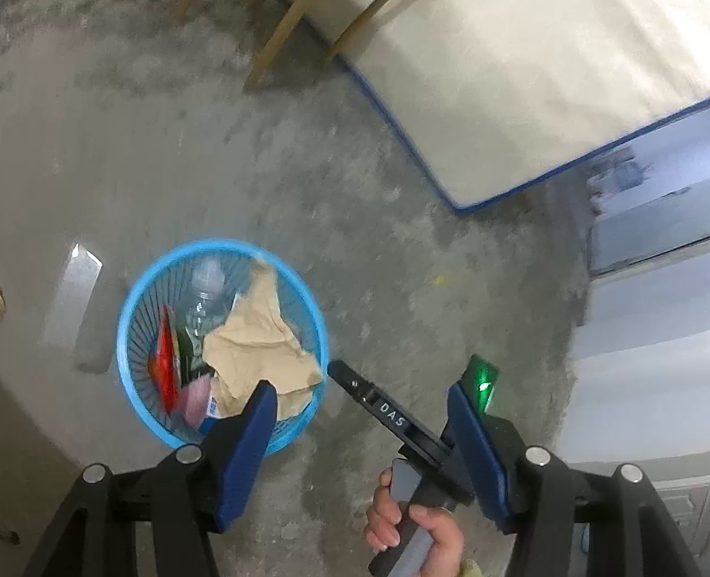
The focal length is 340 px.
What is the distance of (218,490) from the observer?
2.70 inches

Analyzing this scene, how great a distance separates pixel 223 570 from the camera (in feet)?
1.378

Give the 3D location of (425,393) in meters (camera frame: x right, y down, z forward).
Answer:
(0.172, 0.257, 0.801)

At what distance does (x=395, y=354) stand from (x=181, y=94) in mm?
782

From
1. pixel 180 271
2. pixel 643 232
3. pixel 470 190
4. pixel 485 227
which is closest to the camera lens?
pixel 180 271

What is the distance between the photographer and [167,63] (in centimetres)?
59.7

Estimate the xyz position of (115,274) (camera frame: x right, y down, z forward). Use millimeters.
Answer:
(-397, -29, 467)

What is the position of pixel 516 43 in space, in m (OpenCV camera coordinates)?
(0.422, -0.655, 0.658)

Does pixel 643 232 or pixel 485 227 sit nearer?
pixel 485 227

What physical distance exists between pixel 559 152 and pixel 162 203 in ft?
3.224

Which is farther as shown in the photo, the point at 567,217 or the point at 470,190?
the point at 567,217

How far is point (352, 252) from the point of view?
0.780m

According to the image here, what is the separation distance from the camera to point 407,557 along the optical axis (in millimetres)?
173

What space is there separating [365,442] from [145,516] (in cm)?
66.9

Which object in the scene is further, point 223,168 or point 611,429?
point 611,429

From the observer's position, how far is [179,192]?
568mm

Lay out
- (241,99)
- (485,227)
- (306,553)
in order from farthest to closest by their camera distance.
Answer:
(485,227)
(241,99)
(306,553)

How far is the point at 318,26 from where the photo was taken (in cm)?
89.7

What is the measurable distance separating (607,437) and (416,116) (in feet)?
4.902

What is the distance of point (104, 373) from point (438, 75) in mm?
1063

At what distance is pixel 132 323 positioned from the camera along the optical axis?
0.308m

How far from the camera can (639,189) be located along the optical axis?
2252 millimetres

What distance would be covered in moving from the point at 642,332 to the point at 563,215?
3.056ft
